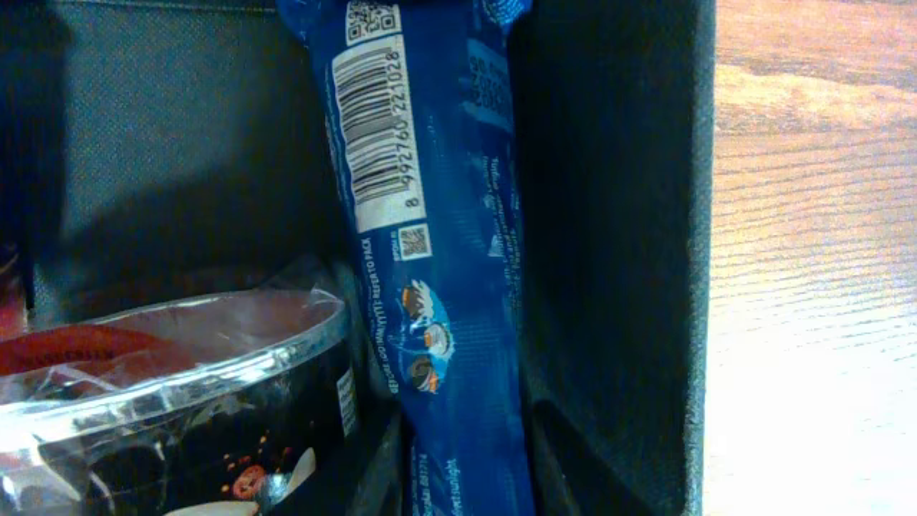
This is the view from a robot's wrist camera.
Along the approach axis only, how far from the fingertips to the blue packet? 0.9 in.
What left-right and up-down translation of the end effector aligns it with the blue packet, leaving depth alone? 0.4 in to the left, 2.7 in up.
